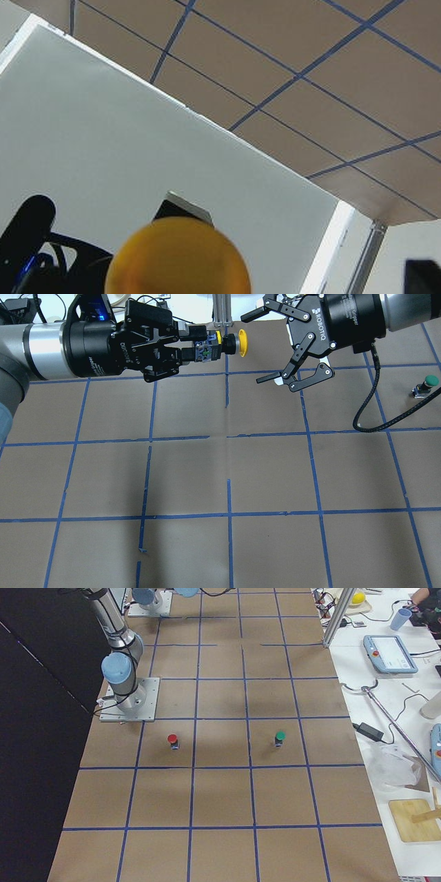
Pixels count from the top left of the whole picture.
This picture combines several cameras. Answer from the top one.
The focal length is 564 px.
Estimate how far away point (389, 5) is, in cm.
75.2
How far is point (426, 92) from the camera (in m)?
0.882
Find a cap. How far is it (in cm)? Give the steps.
Location: (177, 290)
Edges: (105, 290), (251, 290)
Size in the image = 251 − 105 = 146 px
Real size ≈ 4.1 cm
Depth = focal length × real size / size in the image = 564 × 4.1 / 146 = 15.8 cm
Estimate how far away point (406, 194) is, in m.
1.254
